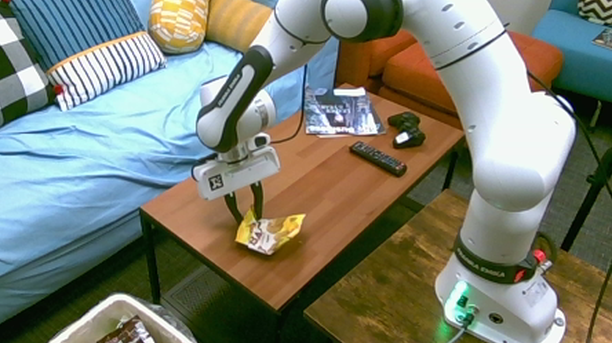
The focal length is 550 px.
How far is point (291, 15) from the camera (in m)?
0.917
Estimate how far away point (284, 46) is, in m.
0.946
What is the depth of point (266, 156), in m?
1.257
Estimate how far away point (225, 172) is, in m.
1.221
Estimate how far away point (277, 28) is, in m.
0.945
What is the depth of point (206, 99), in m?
1.167
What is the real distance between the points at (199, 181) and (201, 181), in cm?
0.9
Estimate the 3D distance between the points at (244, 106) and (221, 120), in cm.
6.1
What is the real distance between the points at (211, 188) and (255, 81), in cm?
32.9
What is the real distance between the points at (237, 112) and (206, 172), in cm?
23.1
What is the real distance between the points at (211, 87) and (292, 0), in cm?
31.4
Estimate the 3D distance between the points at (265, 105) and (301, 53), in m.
0.191
